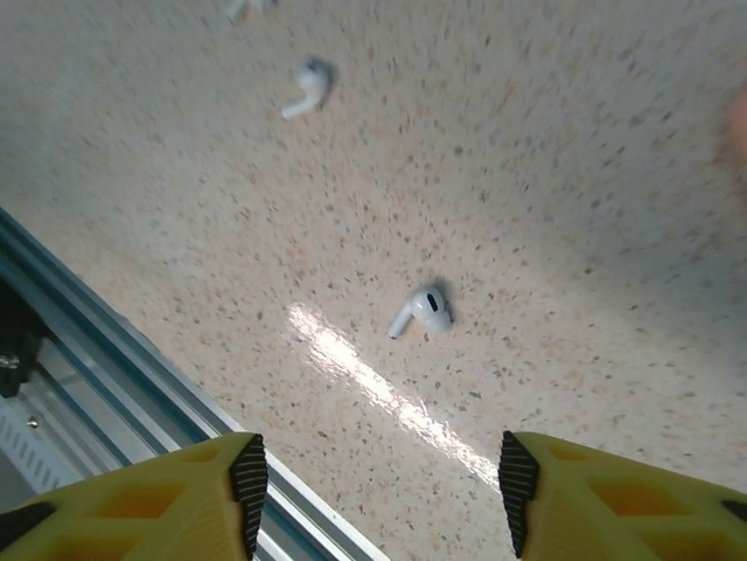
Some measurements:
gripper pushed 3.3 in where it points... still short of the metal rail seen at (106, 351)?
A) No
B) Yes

B)

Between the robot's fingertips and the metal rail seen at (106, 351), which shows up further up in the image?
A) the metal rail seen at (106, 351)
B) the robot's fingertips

A)

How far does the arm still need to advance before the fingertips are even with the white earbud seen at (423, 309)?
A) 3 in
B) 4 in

B)

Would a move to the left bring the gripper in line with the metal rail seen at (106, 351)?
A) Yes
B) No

A)

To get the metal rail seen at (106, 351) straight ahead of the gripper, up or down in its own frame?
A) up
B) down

B)

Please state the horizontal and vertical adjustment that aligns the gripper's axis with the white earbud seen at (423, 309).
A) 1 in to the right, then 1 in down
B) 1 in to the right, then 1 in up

A)

